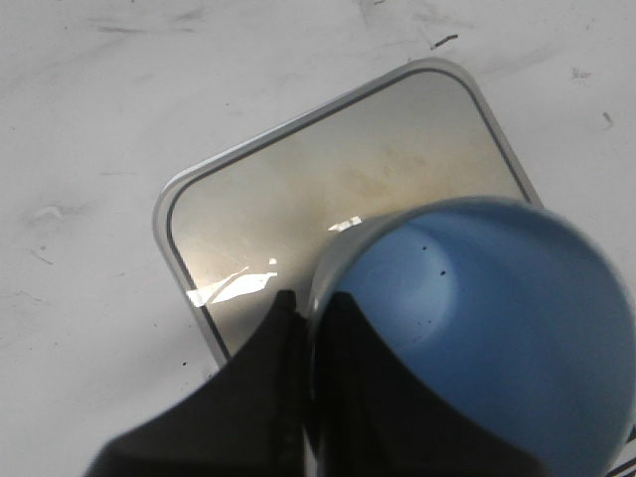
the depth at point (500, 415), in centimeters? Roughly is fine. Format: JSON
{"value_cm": 16}
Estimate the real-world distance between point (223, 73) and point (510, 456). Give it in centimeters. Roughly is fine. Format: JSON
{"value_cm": 21}
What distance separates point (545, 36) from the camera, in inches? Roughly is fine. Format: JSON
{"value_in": 10}
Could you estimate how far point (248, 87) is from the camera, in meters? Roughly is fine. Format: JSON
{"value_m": 0.23}
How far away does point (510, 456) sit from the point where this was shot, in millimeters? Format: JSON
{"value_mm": 60}
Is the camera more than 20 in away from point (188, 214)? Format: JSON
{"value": false}
